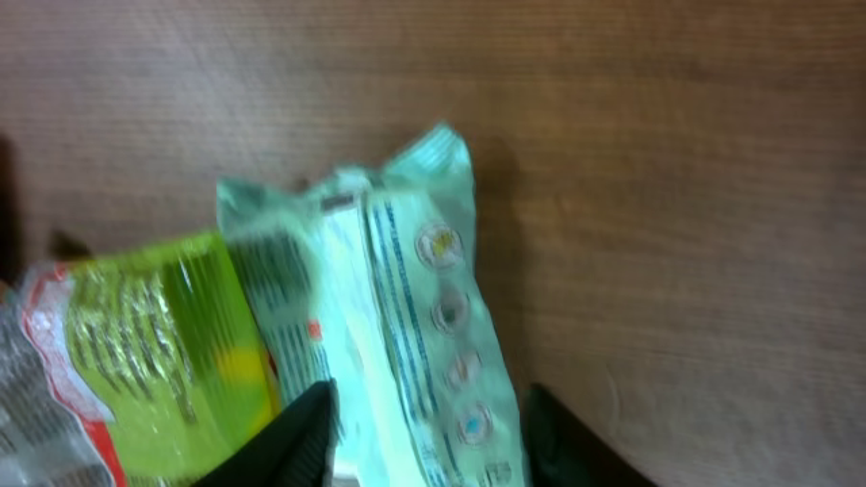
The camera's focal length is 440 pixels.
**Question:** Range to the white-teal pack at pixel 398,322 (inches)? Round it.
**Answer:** 4 inches.

